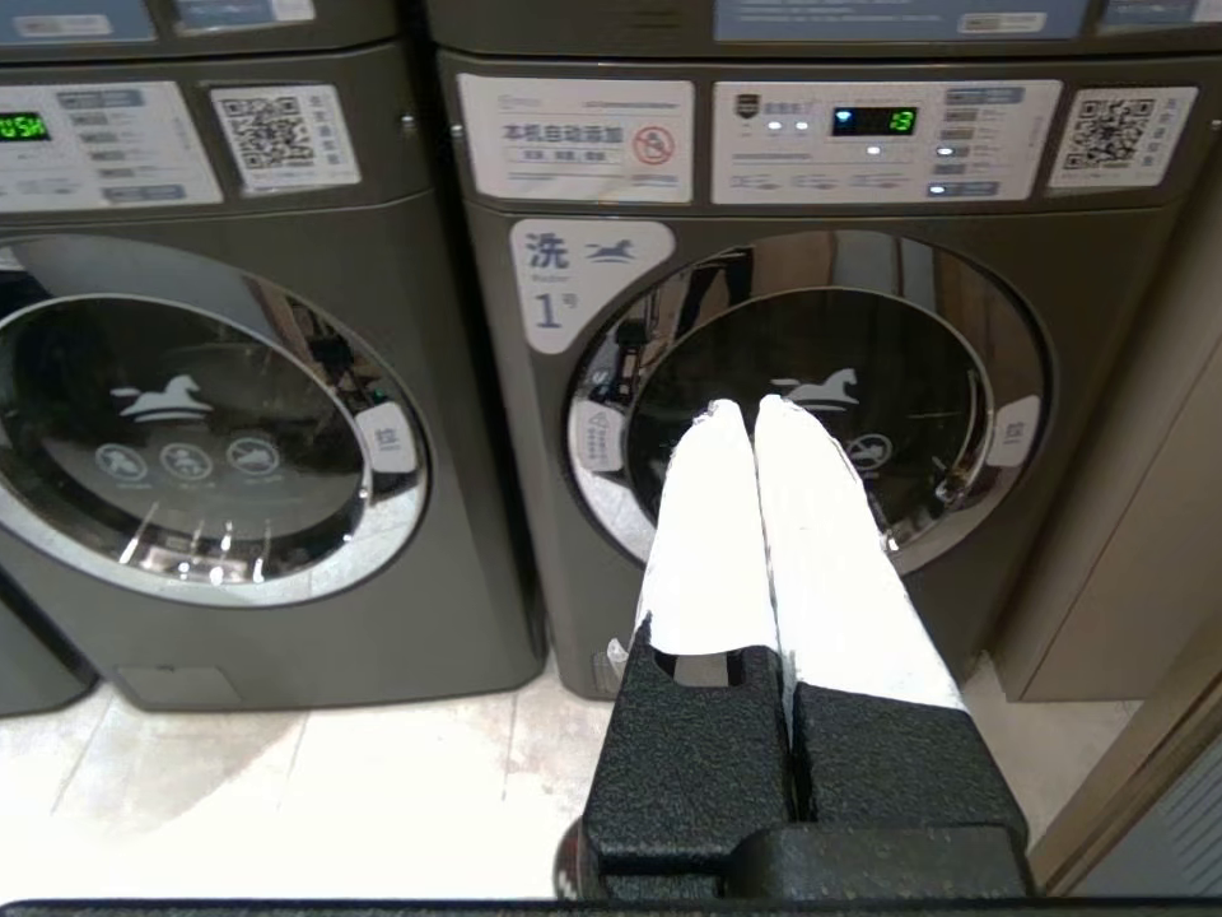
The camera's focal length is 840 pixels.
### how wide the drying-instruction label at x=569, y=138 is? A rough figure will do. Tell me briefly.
10 centimeters

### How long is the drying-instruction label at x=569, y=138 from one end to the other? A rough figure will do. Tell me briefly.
close to 19 centimeters

